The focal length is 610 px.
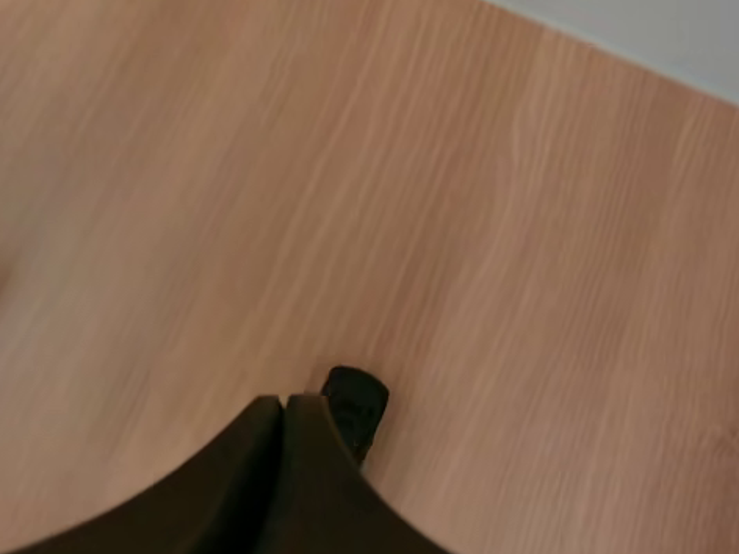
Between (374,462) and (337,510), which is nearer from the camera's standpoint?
(337,510)

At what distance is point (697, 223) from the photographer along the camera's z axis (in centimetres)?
30.2

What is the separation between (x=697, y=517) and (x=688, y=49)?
0.719 feet

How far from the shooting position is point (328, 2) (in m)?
0.297

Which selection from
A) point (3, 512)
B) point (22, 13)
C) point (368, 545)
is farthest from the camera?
point (22, 13)

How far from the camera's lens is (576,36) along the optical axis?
310mm

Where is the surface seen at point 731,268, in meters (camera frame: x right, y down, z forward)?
(0.178, -0.004, 0.300)

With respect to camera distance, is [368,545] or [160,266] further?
[160,266]

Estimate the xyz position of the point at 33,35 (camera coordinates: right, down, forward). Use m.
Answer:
(-0.158, -0.114, 0.276)

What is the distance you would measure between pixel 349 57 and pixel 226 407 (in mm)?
175

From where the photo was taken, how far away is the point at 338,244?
277 millimetres

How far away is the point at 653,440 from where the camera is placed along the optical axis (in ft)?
0.920

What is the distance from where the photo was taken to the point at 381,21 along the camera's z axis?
29.9cm

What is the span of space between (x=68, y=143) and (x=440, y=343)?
0.629 ft

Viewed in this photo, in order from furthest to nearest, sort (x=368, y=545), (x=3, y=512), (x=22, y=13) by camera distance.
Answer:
(x=22, y=13) > (x=3, y=512) > (x=368, y=545)

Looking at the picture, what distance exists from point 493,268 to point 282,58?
0.143m

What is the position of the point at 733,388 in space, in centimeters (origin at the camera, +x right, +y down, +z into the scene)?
(17.1, 5.3, 28.9)

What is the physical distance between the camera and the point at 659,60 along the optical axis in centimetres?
30.5

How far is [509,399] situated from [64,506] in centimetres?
19.2

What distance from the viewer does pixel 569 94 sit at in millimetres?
305

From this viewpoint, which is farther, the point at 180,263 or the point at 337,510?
the point at 180,263

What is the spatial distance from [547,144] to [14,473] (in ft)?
0.914

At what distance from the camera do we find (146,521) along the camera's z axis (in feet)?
0.214
